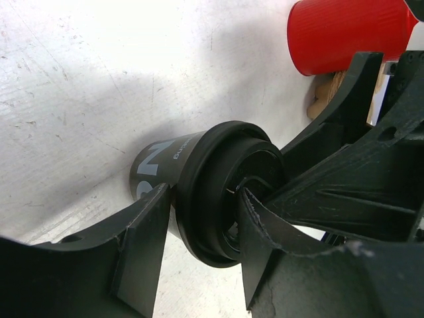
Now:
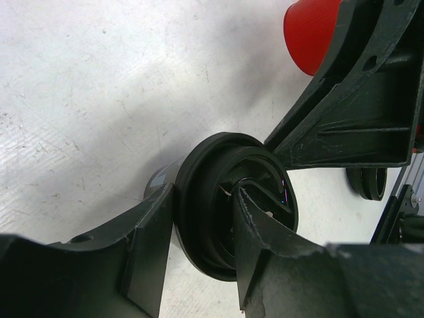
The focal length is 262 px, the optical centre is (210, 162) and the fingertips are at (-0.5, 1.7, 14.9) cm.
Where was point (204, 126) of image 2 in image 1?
[199, 92]
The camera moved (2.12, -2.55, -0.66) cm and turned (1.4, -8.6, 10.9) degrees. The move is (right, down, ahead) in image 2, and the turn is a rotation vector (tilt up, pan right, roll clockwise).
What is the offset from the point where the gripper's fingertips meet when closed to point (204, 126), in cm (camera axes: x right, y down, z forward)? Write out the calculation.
Same point in image 1: (199, 92)
Lens distortion: small
Corrected for the turn = (199, 92) rotated by (-1.4, 8.6, -10.9) degrees = (226, 98)
Disparity in y = 98 - 126 = -28 px
Pixels from centre = 98 - 162 = -64 px
Depth = (focal length × move down - pixels from centre × move ahead) / disparity = (262 × (-2.55) - (-64) × (-0.66)) / (-28) = (-668.1 - 42.24) / (-28) = -710.34 / (-28) = 25.4 cm
Right of the camera = (x - centre x) × depth / focal length = (204 - 210) × 25.4 / 262 = -0.6 cm
Down from the camera = (y - centre y) × depth / focal length = (126 - 162) × 25.4 / 262 = -3.5 cm
From the fingertips = (right, down, depth) - fingertips = (-0.6, -3.5, 25.4) - (-0.5, 1.7, 14.9) = (-0.1, -5.2, 10.5) cm
If I closed now, would that point be between the fingertips? no
